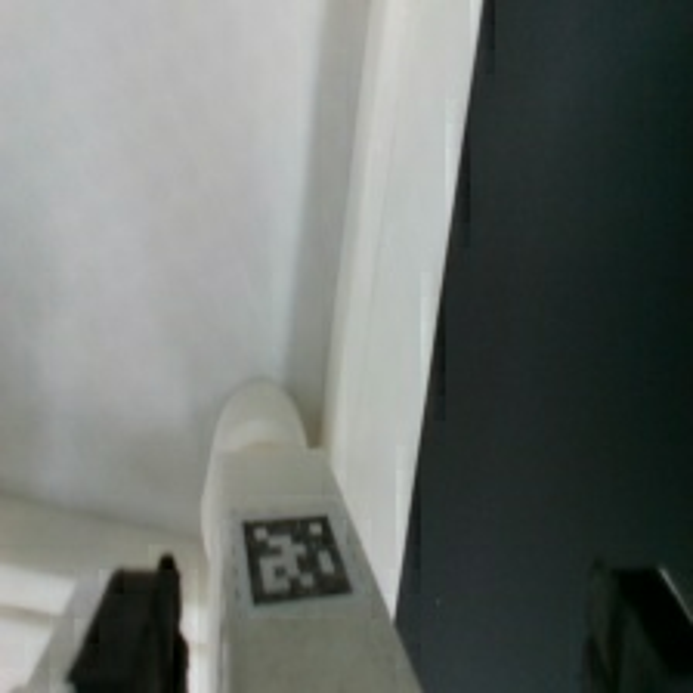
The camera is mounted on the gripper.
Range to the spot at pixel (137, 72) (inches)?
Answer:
5.8
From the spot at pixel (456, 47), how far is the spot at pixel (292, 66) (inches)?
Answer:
2.0
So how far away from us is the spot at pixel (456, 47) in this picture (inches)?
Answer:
5.4
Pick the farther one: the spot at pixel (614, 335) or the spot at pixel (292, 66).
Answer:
spot at pixel (614, 335)
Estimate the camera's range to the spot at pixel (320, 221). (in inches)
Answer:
6.3
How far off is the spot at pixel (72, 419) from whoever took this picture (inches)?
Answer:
6.2
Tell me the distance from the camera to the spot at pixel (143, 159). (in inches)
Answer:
5.9
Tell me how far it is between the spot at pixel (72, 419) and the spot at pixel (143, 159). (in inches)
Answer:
2.1
